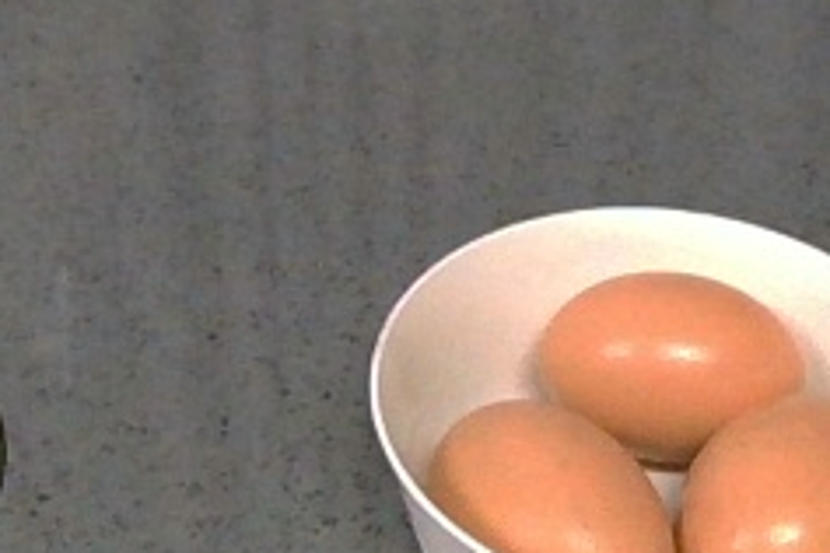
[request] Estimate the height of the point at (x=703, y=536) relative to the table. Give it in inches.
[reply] 1.3 in.
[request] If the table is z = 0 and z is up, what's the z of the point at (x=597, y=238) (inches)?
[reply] 1.7 in.
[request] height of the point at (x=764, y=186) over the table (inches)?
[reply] 0.0 in.
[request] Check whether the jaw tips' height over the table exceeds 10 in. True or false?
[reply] False.
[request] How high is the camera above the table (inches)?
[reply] 9.1 in.
